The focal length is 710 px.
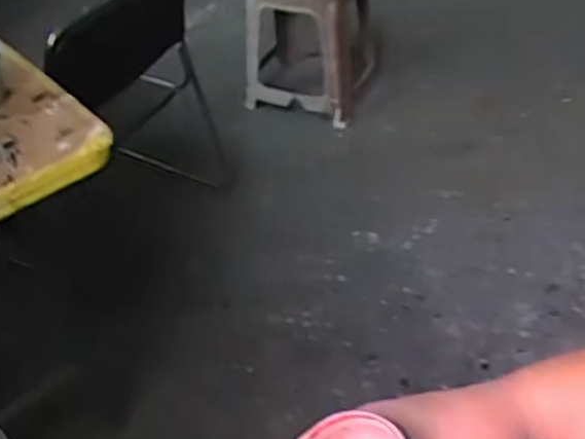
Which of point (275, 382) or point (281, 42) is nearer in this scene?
point (275, 382)

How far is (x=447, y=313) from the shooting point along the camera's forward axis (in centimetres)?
169.7

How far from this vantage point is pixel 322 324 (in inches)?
66.60

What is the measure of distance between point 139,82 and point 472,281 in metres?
1.029

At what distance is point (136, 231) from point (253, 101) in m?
0.761

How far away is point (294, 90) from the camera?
2.357m

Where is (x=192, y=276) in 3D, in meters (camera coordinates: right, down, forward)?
(-0.260, 0.147, 1.851)

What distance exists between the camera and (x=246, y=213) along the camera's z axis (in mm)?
1901

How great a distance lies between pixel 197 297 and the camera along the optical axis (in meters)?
1.850

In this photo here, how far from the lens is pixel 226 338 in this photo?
1736 millimetres

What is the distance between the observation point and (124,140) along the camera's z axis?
2036 mm

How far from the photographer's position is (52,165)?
876 mm

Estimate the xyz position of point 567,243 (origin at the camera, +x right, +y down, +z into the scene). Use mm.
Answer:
(691, 60, 1806)

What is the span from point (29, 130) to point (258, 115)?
4.719 ft

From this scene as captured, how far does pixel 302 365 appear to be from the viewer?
63.52 inches

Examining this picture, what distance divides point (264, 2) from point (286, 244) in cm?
88.9

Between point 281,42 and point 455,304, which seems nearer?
point 455,304

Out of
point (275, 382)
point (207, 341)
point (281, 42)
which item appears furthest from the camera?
point (281, 42)

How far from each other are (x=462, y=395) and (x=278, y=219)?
1.534 metres

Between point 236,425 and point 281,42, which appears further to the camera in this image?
point 281,42

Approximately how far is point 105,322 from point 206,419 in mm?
378

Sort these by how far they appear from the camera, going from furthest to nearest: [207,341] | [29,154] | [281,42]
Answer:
[281,42] → [207,341] → [29,154]

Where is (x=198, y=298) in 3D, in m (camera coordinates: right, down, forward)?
(-0.244, 0.207, 1.851)
